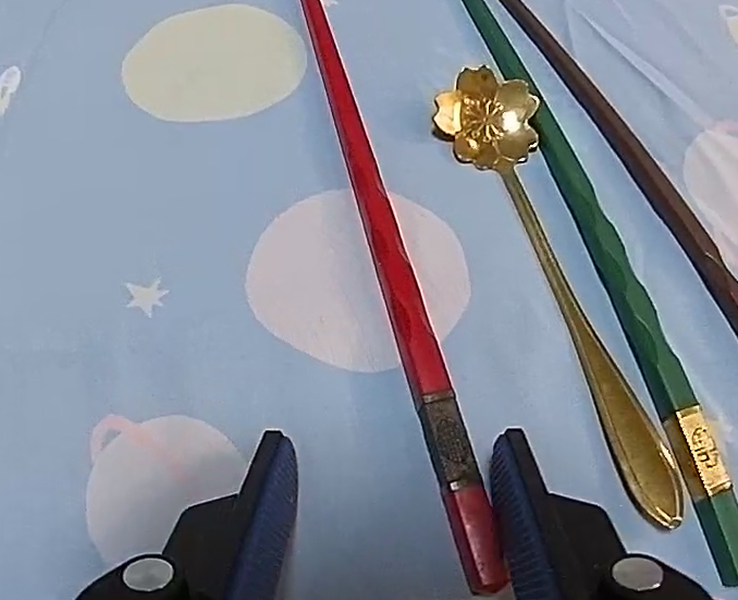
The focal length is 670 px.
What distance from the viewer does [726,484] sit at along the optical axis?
0.403 ft

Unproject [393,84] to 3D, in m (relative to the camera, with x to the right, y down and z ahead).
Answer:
(0.007, -0.059, 0.178)

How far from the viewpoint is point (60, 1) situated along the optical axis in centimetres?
19.6

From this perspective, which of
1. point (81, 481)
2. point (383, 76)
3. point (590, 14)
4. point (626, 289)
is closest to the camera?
point (81, 481)

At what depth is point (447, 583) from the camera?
0.383ft

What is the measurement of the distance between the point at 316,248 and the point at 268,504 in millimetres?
66

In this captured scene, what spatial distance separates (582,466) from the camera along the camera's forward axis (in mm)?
129

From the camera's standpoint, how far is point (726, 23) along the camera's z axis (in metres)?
0.205

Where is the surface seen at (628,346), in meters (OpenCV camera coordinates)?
(0.058, 0.011, 0.142)

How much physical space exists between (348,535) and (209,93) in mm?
121

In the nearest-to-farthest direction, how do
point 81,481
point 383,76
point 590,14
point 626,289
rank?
1. point 81,481
2. point 626,289
3. point 383,76
4. point 590,14

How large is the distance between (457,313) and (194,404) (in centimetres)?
5.9

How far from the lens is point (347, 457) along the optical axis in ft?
0.421

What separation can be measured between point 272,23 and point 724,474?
173 mm

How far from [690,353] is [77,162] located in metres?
0.159

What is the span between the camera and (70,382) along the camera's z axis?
0.436 feet

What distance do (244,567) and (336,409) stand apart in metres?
0.051

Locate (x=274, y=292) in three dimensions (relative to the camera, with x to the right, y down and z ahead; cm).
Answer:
(-2.1, -0.2, 14.6)

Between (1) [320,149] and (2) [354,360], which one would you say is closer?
(2) [354,360]

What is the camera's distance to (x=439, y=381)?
0.134 m

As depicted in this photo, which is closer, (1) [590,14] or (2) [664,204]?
(2) [664,204]

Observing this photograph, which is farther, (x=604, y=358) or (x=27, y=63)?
(x=27, y=63)

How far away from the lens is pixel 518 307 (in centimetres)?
14.6
